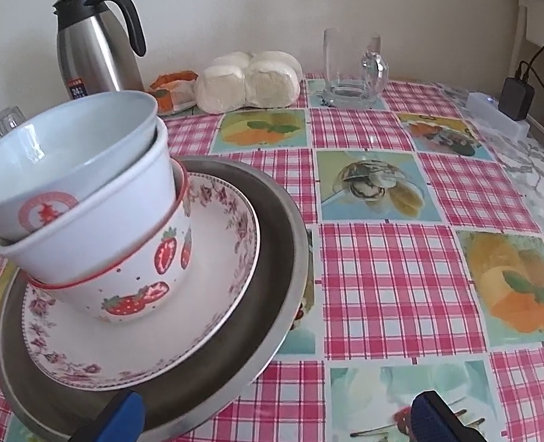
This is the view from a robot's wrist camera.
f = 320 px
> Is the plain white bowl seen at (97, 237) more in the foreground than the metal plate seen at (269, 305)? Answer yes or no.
Yes
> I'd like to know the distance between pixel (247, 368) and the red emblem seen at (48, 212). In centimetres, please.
10.8 centimetres
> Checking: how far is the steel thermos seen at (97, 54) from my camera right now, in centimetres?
40.6 centimetres
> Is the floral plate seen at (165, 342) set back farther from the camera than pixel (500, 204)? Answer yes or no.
No
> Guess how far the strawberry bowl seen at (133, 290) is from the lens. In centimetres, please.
15.1 centimetres
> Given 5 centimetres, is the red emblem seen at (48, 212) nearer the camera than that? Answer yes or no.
No
